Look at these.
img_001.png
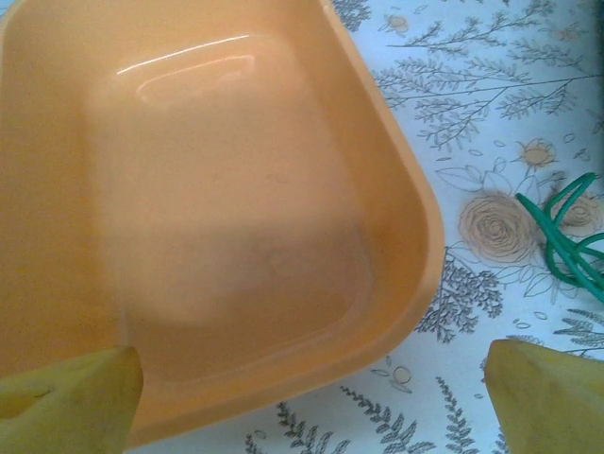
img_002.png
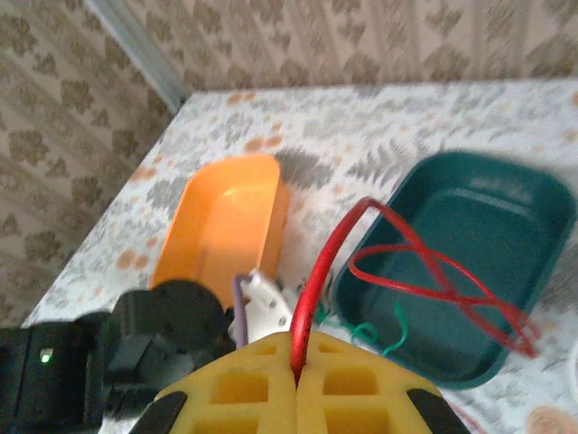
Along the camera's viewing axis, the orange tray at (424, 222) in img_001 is 12 centimetres out.
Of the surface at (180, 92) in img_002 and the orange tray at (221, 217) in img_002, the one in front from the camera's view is the orange tray at (221, 217) in img_002.
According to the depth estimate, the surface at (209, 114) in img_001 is 23 centimetres from the camera.
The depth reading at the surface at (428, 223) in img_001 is 12 centimetres.
